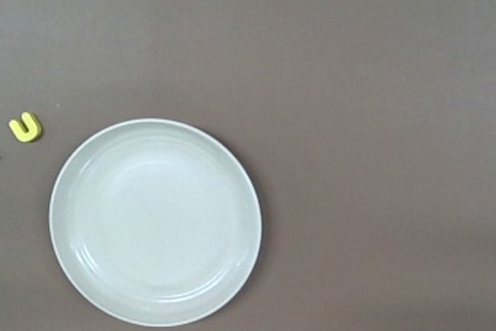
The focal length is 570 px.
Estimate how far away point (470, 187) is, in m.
0.532
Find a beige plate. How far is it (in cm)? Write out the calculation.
Location: (156, 222)
Edge pixels: (79, 146), (231, 298)
Size in the image = √((231 - 79)² + (298 - 146)²) = 215 px
True size ≈ 19.9 cm
Depth = focal length · true size / size in the image = 570 · 19.9 / 215 = 52.8 cm
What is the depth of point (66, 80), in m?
0.524
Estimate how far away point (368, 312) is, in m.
0.563
